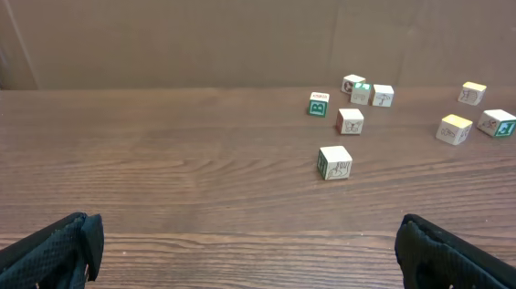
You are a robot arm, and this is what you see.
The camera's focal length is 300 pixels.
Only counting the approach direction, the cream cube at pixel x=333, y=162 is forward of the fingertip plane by 22 cm.
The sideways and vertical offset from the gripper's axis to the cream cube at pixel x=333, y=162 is 11 cm to the right and 12 cm down.
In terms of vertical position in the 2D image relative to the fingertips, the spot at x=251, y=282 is further down.
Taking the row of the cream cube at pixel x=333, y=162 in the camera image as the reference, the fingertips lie below it.
